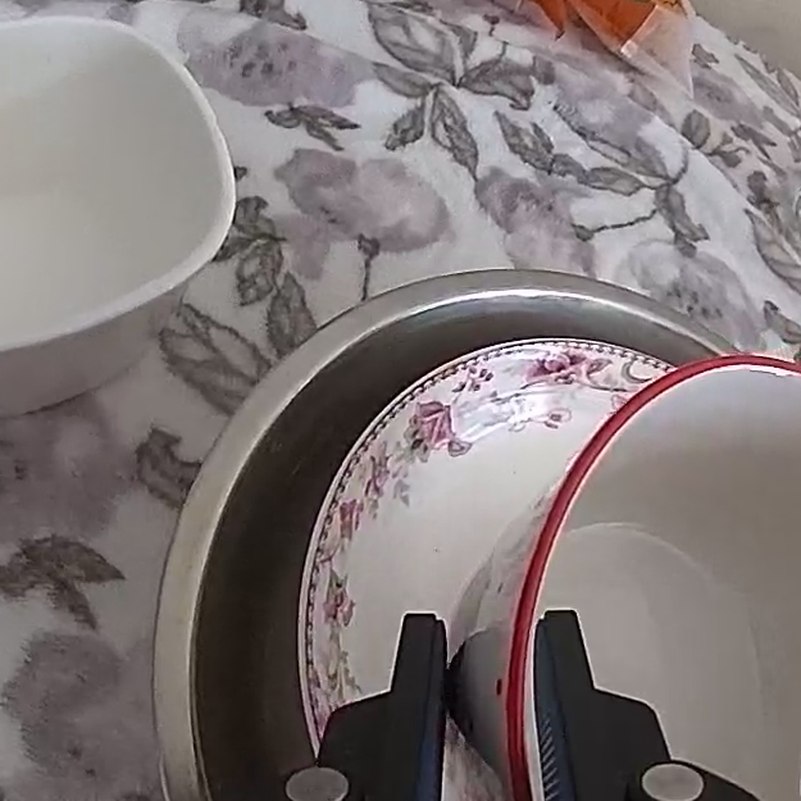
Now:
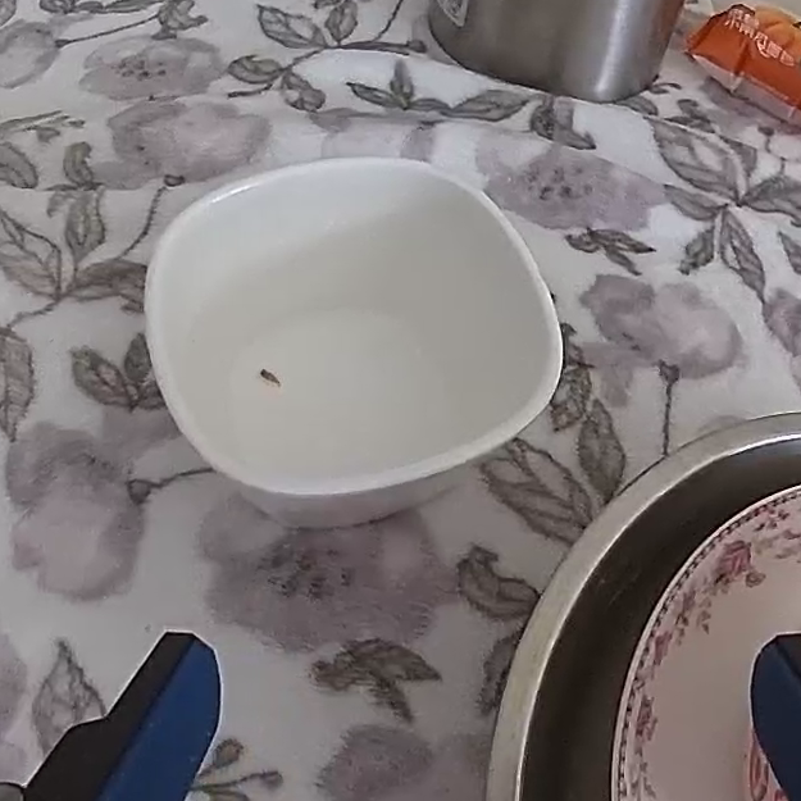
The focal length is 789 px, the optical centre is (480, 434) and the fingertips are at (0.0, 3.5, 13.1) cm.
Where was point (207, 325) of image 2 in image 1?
out of view
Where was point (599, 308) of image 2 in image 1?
[295, 182]
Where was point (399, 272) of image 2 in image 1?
[78, 140]
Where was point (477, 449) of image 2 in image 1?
[132, 302]
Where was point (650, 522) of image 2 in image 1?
[329, 384]
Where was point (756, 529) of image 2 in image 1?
[455, 390]
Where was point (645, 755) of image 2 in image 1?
[342, 643]
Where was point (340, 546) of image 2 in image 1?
[13, 436]
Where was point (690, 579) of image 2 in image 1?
[378, 442]
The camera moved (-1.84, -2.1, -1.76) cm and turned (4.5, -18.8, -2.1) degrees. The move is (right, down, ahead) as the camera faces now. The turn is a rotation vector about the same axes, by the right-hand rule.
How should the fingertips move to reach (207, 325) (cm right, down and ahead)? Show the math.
Same point in image 1: out of view, so can't triangulate
Depth ≈ 23.8 cm
Right of the camera ≈ -8.6 cm
Down from the camera ≈ -3.5 cm
Offset = (right, down, depth) - fingertips = (-8.6, -3.5, 23.8) - (0.0, 3.5, 13.1) = (-8.6, -7.0, 10.7) cm
Between the fingers? no
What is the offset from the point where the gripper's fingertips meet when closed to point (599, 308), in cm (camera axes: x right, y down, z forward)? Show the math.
Same point in image 1: (295, 182)
Lens distortion: too large to triangulate
Depth ≈ 30.0 cm
Right of the camera = (x - centre x) · depth / focal length = (599 - 480) · 30.0 / 789 = 4.5 cm
Down from the camera = (y - centre y) · depth / focal length = (308 - 434) · 30.0 / 789 = -4.8 cm
Offset = (right, down, depth) - fingertips = (4.5, -4.8, 30.0) - (0.0, 3.5, 13.1) = (4.5, -8.3, 16.9) cm
Between the fingers? no
